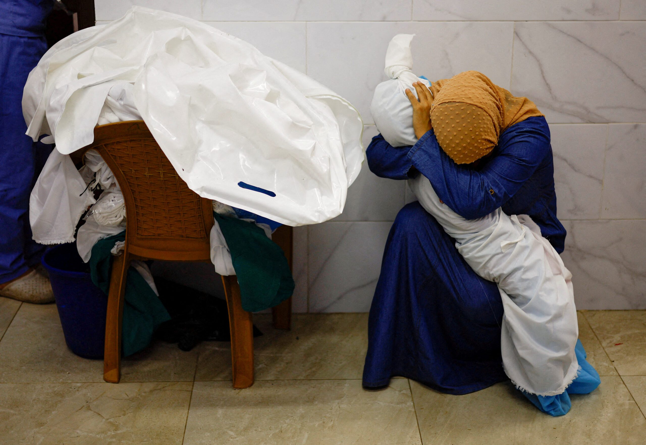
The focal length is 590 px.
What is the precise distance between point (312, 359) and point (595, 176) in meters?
1.19

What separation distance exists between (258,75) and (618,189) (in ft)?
4.52

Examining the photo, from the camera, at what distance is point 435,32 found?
194 centimetres

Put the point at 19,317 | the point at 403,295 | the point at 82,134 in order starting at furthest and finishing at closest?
the point at 19,317
the point at 403,295
the point at 82,134

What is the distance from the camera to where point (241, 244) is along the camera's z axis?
1.61 m

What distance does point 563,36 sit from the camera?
6.42 ft

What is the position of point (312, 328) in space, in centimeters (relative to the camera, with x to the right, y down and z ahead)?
(-4, 38, 212)

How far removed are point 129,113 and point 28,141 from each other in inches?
32.2

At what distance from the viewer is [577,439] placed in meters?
1.59

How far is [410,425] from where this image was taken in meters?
1.63

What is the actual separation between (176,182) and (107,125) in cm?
22

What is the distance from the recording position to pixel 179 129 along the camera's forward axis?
141 cm

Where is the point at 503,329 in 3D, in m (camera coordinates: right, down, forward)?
(0.52, 0.31, 1.68)

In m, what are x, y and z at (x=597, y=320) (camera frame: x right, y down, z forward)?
(1.01, 0.36, 2.17)

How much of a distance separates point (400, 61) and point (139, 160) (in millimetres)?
793

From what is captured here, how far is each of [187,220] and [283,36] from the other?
2.37 ft

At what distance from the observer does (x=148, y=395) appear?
1.73 metres

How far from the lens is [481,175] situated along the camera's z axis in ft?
5.17

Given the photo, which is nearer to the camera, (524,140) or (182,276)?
(524,140)

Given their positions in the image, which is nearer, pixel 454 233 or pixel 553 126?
pixel 454 233

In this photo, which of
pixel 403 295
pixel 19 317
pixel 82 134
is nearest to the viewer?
pixel 82 134

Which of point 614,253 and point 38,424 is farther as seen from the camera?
point 614,253

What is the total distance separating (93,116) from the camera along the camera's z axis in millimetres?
1439
